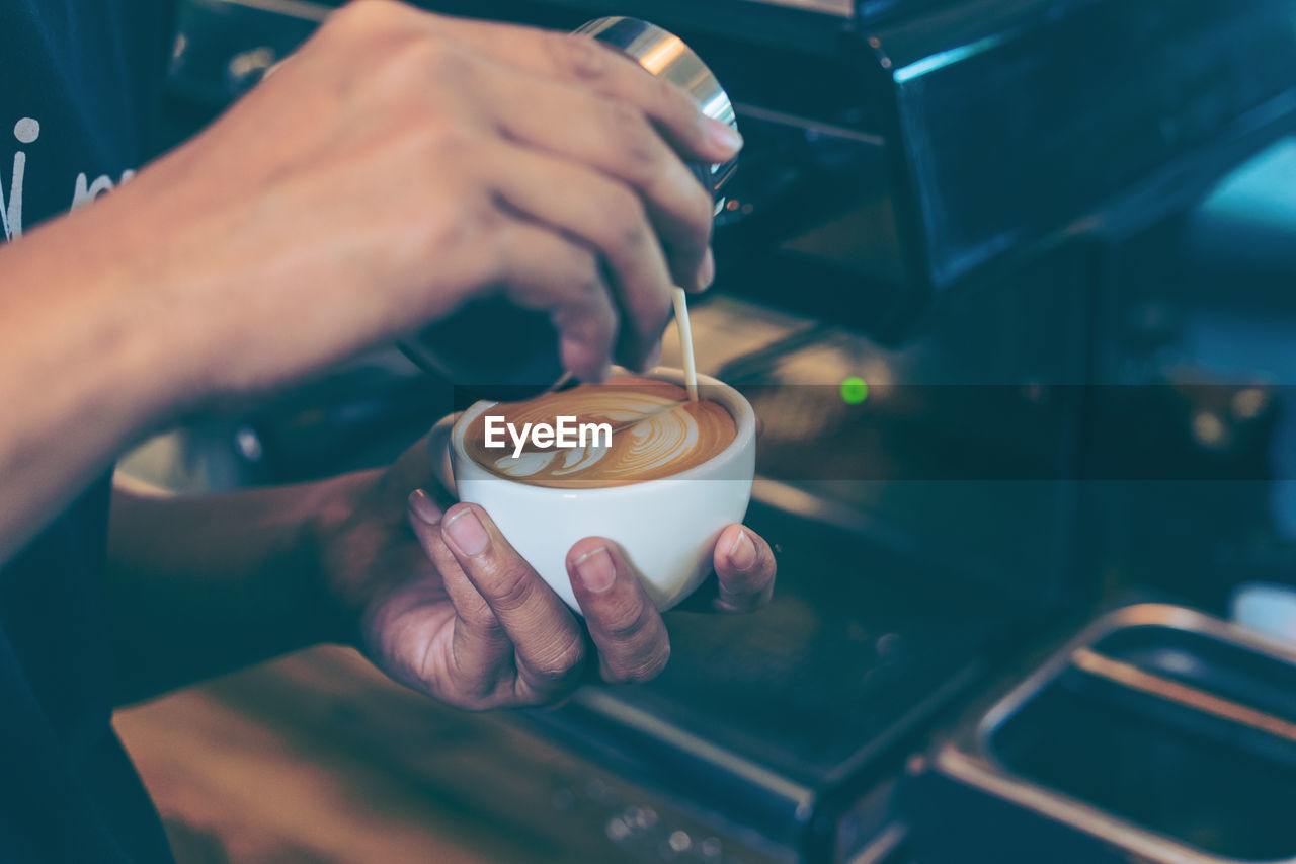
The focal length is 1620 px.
Q: how long the cup rim in real life
Give it in cm. No need to be exact. Answer in a sentence.
A: The physical length of the cup rim comes to roughly 10 centimetres.
Q: What's the actual width across the coffee cup located at (616,513) in cm? No need to be exact. Answer in a sentence.
A: The width of the coffee cup located at (616,513) is 9 centimetres.
Q: From the camera's point of view, is the coffee cup located at (616,513) or the cup rim farther away? Answer in a sentence.
A: Looking at the cup rim and the coffee cup located at (616,513), the one further back is the cup rim.
